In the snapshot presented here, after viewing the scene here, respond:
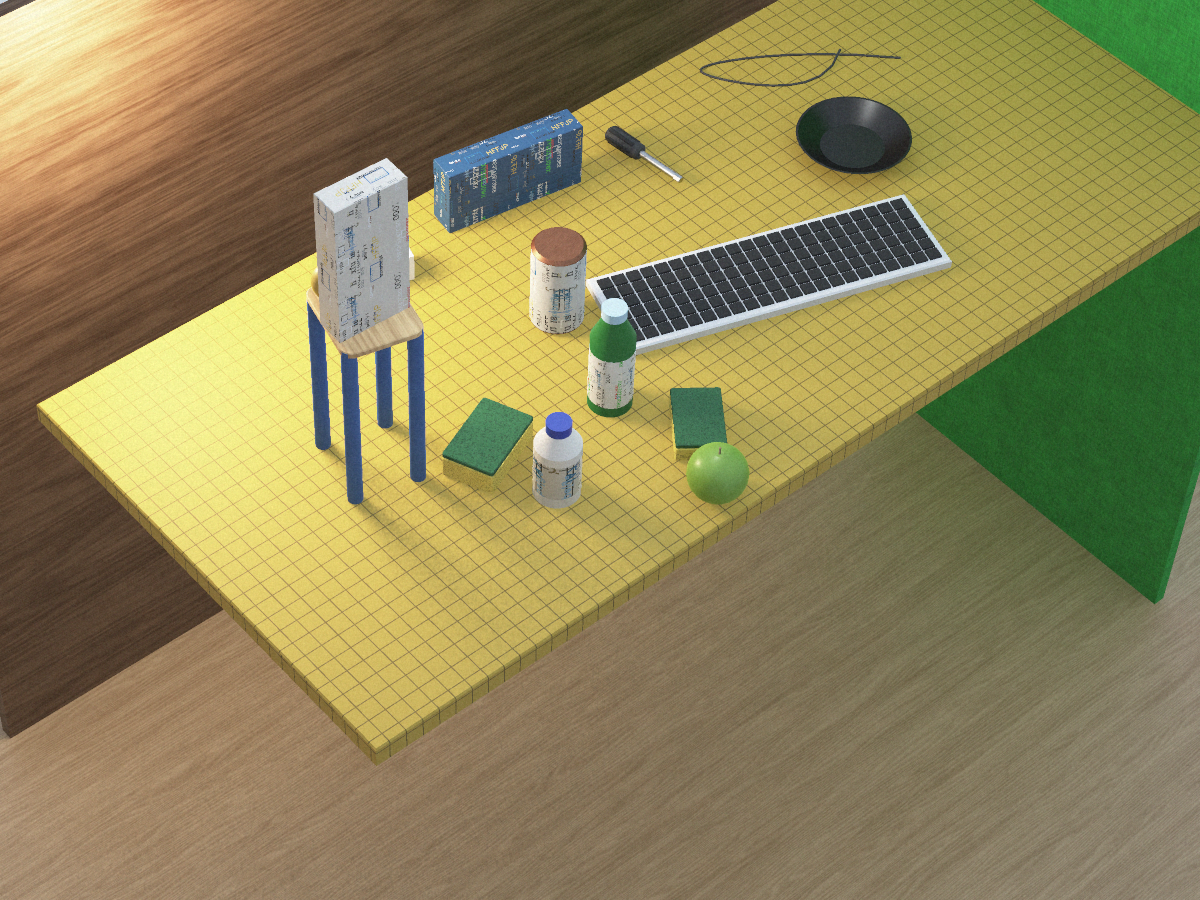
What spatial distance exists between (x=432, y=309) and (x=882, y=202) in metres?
0.59

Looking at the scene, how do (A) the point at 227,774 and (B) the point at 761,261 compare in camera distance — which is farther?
(A) the point at 227,774

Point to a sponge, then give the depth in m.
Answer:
[695,419], 3.280 m

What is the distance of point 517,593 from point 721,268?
1.840ft

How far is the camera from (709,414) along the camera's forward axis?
3286 millimetres

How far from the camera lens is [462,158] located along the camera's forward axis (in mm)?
3467

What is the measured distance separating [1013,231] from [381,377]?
85.3 centimetres

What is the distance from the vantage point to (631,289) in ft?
11.27

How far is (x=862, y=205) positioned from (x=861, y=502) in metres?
0.96

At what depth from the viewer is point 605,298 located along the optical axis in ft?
11.24

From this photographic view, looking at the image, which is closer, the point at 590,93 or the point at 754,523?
the point at 590,93

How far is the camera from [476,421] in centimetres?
325.4

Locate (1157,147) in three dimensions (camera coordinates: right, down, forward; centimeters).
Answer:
(72.1, -39.1, 366.7)

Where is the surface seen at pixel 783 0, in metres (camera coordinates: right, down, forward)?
(0.248, -0.609, 3.841)

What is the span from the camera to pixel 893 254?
11.468 feet

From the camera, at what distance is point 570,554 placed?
10.413ft

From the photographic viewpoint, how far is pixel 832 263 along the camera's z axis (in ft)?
11.42

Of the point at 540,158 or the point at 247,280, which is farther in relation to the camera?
the point at 247,280
